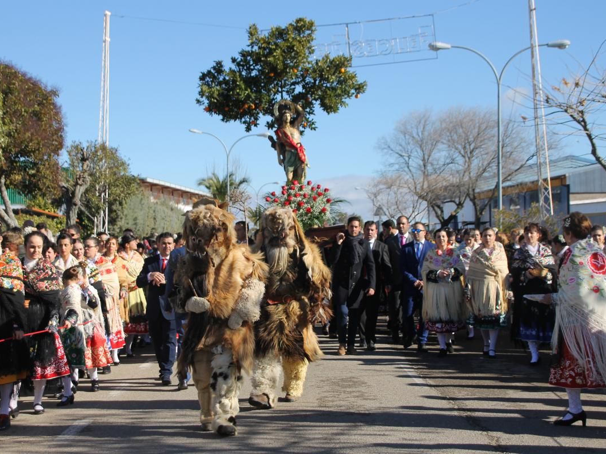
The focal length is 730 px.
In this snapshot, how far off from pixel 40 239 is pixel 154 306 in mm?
2081

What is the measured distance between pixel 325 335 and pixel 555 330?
817cm

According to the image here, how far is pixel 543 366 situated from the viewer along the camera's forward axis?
1015 cm

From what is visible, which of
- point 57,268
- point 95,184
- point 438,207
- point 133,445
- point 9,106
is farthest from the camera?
point 438,207

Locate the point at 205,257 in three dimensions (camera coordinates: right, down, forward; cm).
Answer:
(-88, 27, 652)

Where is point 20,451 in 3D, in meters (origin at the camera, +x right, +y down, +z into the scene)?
(-2.35, 1.86, 6.01)

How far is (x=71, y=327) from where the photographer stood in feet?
27.2

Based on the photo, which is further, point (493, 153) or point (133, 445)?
point (493, 153)

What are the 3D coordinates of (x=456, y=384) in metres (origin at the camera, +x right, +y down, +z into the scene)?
(1.86, 1.91, 8.88)

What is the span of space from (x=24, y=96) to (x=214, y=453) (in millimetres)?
23659

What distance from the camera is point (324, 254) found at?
12.2 metres

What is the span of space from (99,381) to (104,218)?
34.8m

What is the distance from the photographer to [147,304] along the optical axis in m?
9.55

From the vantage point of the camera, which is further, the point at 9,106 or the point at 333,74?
the point at 9,106

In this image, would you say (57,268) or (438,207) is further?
(438,207)

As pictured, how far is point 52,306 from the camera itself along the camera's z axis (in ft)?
25.6

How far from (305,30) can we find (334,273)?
30.7 ft

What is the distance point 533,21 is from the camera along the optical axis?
2327cm

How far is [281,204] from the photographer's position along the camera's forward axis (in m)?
13.9

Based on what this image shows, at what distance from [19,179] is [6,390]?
2157 cm

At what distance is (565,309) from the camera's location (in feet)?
21.7

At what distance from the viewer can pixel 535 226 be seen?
10527 mm

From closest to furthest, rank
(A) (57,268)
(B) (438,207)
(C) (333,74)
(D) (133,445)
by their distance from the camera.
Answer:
(D) (133,445) < (A) (57,268) < (C) (333,74) < (B) (438,207)
